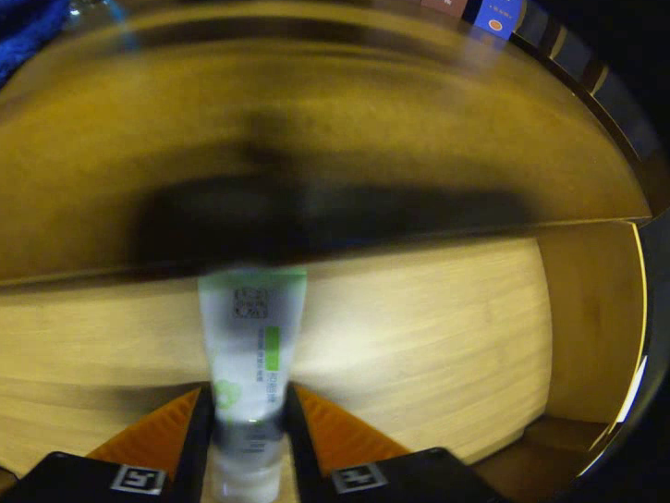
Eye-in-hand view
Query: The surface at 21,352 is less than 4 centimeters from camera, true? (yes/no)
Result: No
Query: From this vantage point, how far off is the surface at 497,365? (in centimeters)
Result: 17.1 centimeters
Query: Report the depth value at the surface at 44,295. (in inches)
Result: 4.0 inches
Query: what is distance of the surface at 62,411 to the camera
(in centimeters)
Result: 9.8 centimeters
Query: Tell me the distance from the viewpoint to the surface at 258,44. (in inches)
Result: 4.1 inches
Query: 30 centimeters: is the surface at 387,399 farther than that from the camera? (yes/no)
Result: No
